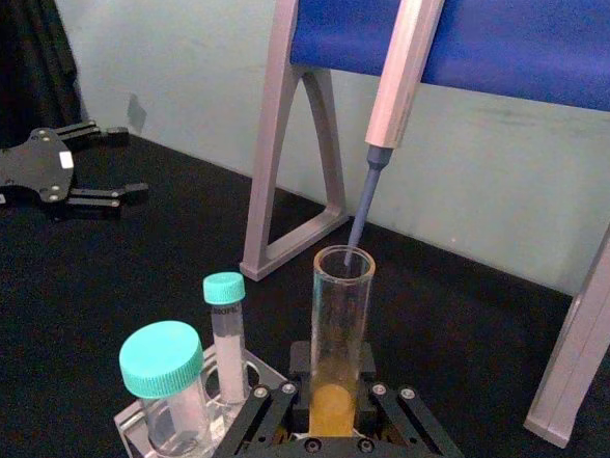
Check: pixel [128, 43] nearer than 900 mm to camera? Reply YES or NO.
YES
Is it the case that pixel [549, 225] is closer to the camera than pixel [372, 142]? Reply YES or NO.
NO
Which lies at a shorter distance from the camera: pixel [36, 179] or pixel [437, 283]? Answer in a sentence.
Between pixel [36, 179] and pixel [437, 283], the one more in the foreground is pixel [36, 179].
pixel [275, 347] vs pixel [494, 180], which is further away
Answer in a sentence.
Between pixel [275, 347] and pixel [494, 180], the more distant from the lens is pixel [494, 180].
